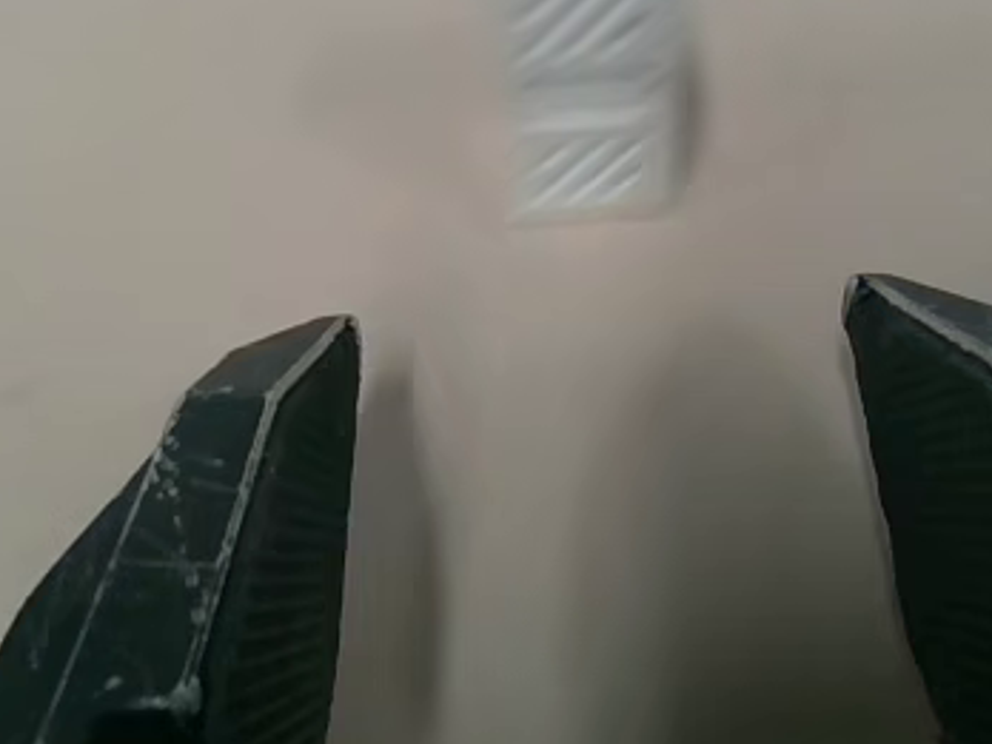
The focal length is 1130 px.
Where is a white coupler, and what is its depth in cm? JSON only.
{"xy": [580, 32], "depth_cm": 10.8}
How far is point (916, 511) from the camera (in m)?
0.083
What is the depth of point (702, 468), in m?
0.104
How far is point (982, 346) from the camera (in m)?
0.078
